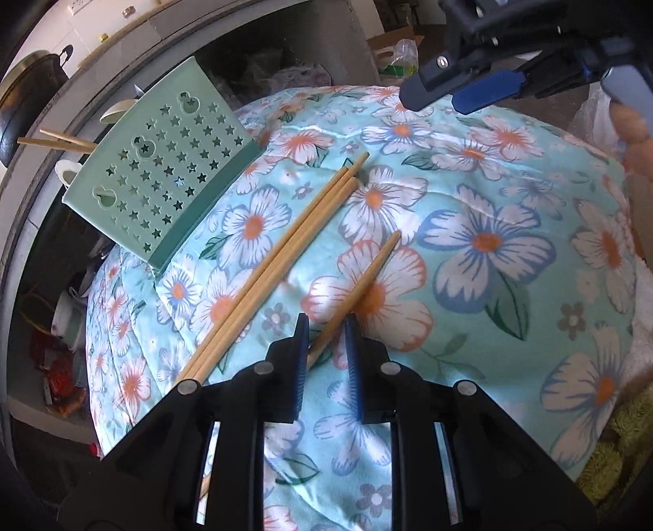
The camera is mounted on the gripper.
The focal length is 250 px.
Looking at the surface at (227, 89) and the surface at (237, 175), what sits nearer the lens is the surface at (237, 175).
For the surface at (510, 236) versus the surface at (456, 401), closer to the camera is the surface at (456, 401).
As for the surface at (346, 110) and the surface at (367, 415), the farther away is the surface at (346, 110).
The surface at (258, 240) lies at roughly 17.7 centimeters from the camera.
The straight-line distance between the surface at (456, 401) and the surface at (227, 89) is 70.8 centimeters.
